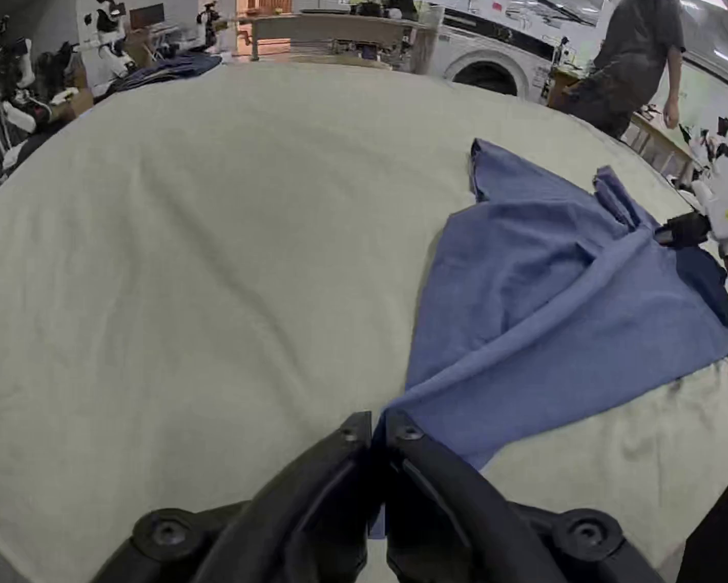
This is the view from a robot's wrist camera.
**Tell me the distance between the camera and point (x=393, y=185). Measure in millimeters.**
About 267mm.

**Camera-wise, point (x=233, y=402) or point (x=305, y=146), which is closer?**
Point (x=233, y=402).

**How far is point (x=534, y=118) from me, looking through this camera? Measure in millimeters.**
About 597mm.

**i need the depth for point (x=527, y=67)
Measure in millimeters.**
About 949mm.

**Camera-to-point (x=311, y=402) range? Measure in millimeters.**
About 141mm.

**Does point (x=388, y=175) fall at a range of less than 200mm from the camera?**
No.

**Please estimate how far point (x=305, y=146) lies from point (x=311, y=402). Measure in millimeters.**
About 273mm.

